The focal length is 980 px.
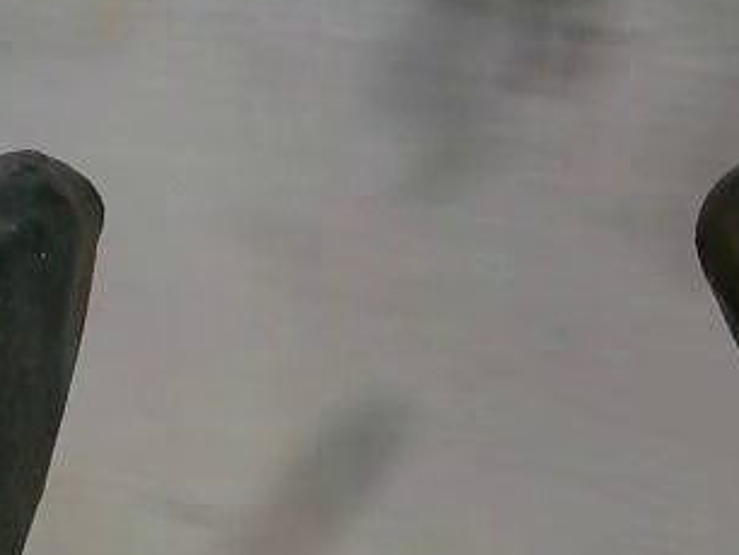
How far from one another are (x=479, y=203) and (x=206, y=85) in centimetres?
5.9

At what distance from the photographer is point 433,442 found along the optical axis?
8.30 inches

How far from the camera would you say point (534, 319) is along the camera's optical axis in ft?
0.57

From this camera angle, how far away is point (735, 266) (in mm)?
101

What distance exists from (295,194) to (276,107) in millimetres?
19

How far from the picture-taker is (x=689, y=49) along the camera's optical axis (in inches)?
5.28

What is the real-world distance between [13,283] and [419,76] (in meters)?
0.10

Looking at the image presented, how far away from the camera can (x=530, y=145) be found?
0.16 meters

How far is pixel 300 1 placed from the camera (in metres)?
0.17

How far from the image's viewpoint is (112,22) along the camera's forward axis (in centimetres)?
19.0

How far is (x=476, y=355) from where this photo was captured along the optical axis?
0.19 metres

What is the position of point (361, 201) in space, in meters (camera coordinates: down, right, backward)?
(-0.015, -0.001, -0.185)

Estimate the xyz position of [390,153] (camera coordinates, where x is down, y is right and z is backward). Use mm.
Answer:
(-23, 4, -175)

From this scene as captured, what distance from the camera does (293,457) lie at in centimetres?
24.2

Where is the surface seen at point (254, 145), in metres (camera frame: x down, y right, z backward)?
(-0.026, -0.022, -0.191)

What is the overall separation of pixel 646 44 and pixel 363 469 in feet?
0.42
